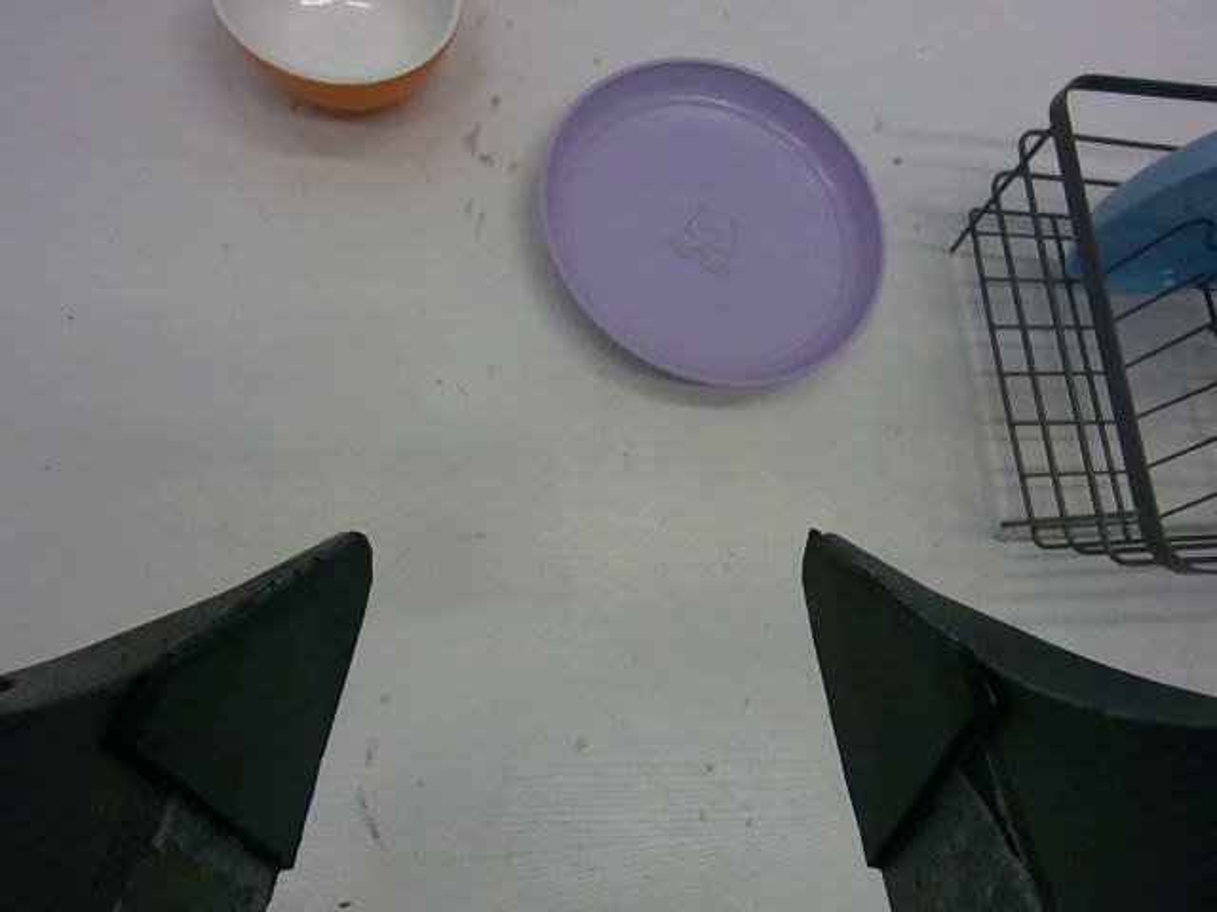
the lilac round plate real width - 19.6 centimetres.
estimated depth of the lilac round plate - 42.5 centimetres.
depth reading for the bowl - 39.6 centimetres.
